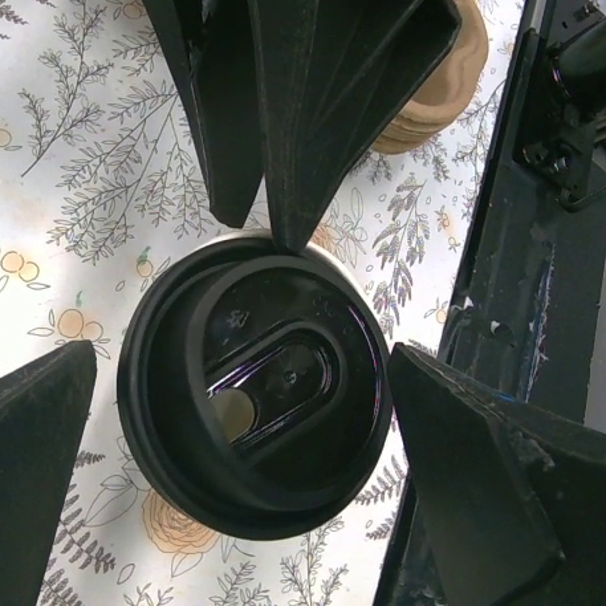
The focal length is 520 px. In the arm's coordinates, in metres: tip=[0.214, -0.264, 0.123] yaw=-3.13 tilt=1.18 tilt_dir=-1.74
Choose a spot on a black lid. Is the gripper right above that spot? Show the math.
Black lid: pixel (255, 406)
Spot straight below the gripper: (242, 355)
Gap right in the image ≈ 0.003 m
Gap up in the image ≈ -0.014 m
Image right, in the arm's axes = (cos(yaw), sin(yaw)) = (cos(-3.13), sin(-3.13)) = (-1.000, -0.012)
Image up, in the arm's axes = (-sin(yaw), cos(yaw)) = (0.012, -1.000)
Move = gap right * image right + gap up * image up = 0.003 * (-1.000, -0.012) + (-0.014) * (0.012, -1.000) = (-0.003, 0.014) m
Goal = tip + move = (0.214, -0.264) + (-0.003, 0.014) = (0.211, -0.250) m
Distance to move = sqrt((-0.003)^2 + 0.014^2) = 0.014 m
Lined up (within 0.02 m)? 0.014 < 0.02, so yes
